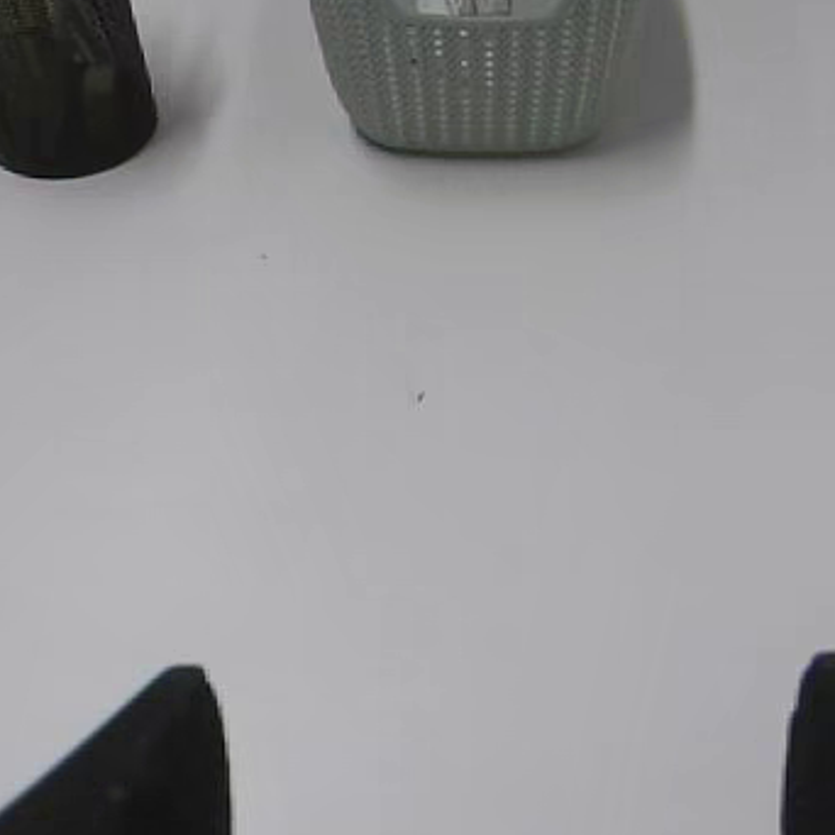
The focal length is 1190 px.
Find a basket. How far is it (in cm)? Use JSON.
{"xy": [504, 69], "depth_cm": 49.7}
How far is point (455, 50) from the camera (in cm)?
48.9
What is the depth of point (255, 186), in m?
0.53
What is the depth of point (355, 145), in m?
0.54
